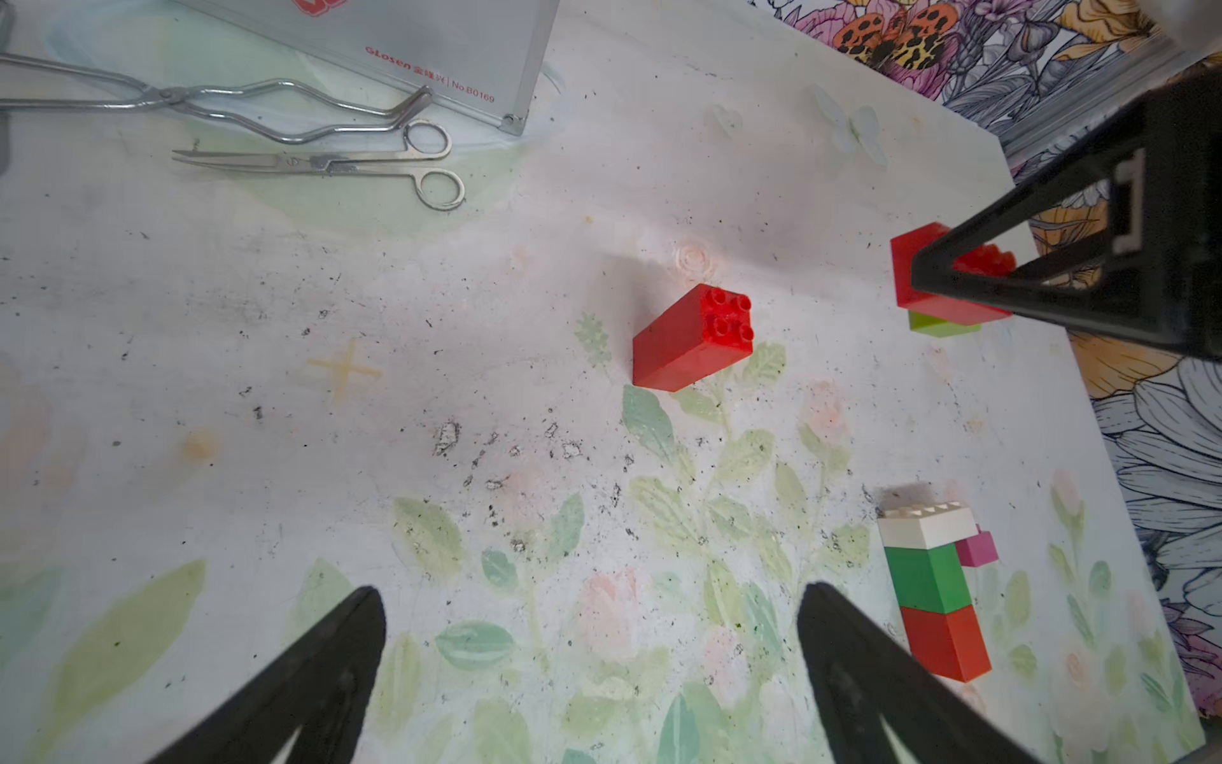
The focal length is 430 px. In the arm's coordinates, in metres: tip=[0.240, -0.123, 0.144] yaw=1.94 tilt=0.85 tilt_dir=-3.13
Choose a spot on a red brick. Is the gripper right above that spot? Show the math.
Red brick: at (905, 269)
Going straight down, the gripper lands at: (497, 558)
Error right in the picture ≈ 0.156 m
Error up in the picture ≈ 0.119 m
Picture right, in the arm's axes = (cos(yaw), sin(yaw)) = (cos(1.94), sin(1.94)) = (-0.361, 0.933)
Picture up, in the arm's axes = (-sin(yaw), cos(yaw)) = (-0.933, -0.361)
Move = error right × picture right + error up × picture up = 0.156 × (-0.361, 0.933) + 0.119 × (-0.933, -0.361) = (-0.167, 0.103) m
Goal = tip + move = (0.240, -0.123) + (-0.167, 0.103) = (0.073, -0.020) m
Distance to move = √((-0.167)² + 0.103²) = 0.196 m
Lined up (within 0.02 m)? 0.196 ≥ 0.02, so no
